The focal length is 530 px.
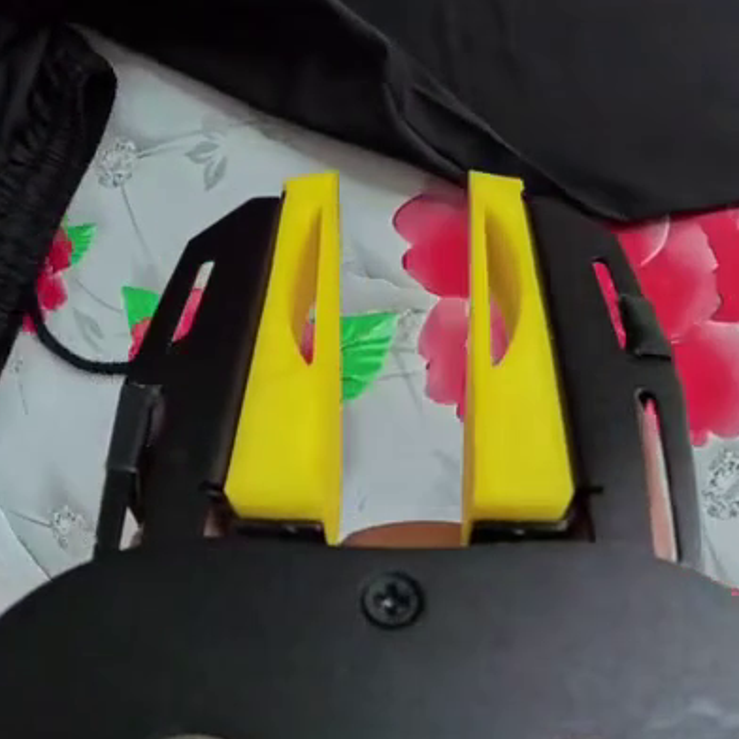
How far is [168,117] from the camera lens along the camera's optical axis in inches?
9.08

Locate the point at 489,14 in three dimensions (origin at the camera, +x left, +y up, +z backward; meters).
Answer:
(-0.055, 0.155, -0.194)

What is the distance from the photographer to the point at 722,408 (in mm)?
185

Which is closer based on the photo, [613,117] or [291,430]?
[291,430]

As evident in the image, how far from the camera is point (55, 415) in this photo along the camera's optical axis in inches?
9.76

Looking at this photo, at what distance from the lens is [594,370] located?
7.6cm

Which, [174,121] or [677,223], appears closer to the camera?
[677,223]

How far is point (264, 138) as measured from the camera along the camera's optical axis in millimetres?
220

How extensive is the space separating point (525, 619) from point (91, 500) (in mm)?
247

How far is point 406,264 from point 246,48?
12.9 cm

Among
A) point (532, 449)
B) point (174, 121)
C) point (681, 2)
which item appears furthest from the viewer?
point (174, 121)

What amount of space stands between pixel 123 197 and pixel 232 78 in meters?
0.082

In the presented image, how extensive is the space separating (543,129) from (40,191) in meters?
0.255

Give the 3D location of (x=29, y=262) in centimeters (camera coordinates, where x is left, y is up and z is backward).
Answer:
(18.1, 4.5, -24.4)

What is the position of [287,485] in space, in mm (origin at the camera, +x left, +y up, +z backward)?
(11, -15, -70)

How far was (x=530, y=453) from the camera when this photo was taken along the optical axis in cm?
7.0

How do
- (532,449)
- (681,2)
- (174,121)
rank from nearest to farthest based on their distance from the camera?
(532,449) → (681,2) → (174,121)

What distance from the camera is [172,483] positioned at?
69 millimetres

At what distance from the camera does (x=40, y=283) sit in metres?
0.250

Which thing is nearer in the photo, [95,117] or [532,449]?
[532,449]

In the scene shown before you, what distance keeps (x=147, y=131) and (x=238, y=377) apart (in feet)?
0.708

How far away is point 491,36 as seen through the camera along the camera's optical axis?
19.4cm

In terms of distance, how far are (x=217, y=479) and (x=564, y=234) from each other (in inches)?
2.85
